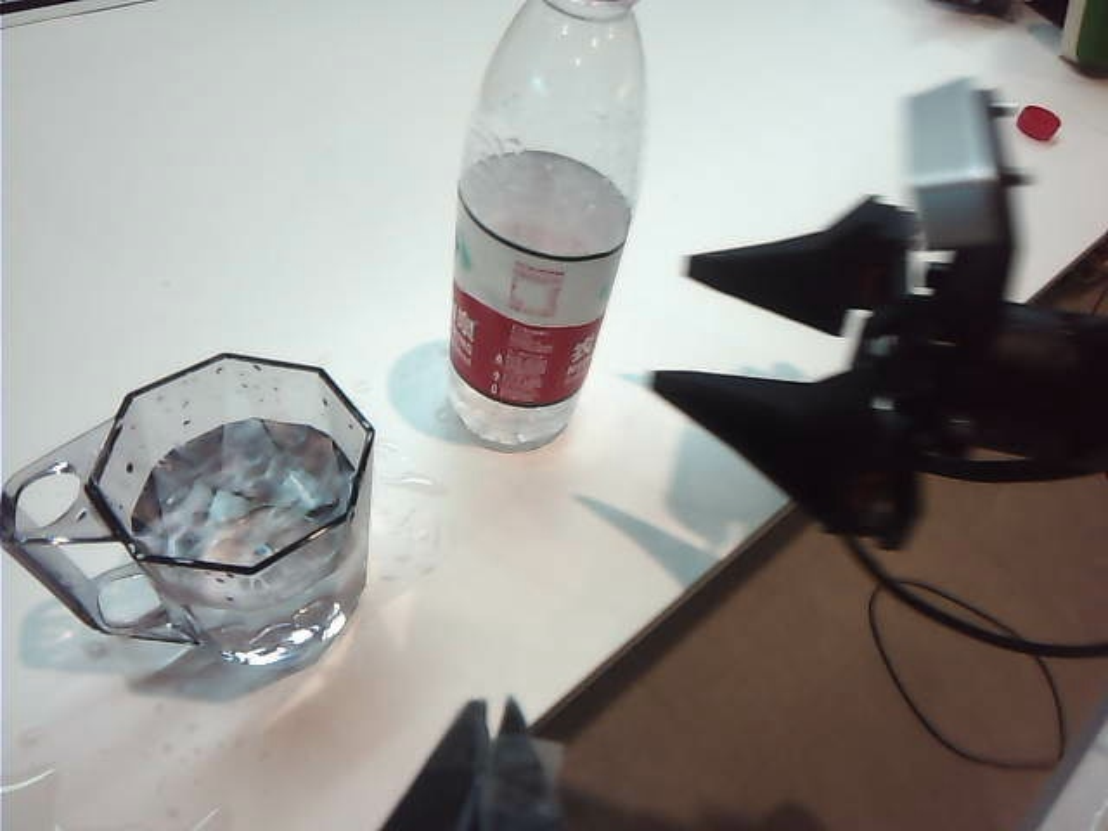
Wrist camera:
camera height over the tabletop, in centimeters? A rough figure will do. 32
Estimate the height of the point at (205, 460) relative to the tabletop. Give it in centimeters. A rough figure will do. 6
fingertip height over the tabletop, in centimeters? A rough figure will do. 22
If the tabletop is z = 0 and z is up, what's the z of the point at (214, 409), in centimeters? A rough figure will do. 8
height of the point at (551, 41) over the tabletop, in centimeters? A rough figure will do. 19
